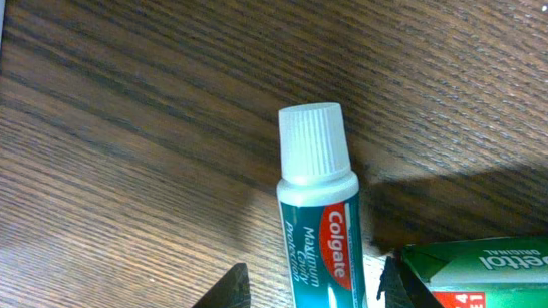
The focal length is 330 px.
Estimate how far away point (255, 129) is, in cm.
9.8
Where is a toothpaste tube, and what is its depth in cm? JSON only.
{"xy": [319, 234], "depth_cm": 7.9}
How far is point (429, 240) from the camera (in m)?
0.104
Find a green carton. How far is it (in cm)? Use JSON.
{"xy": [508, 274], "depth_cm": 8.2}
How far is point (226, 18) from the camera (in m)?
0.091
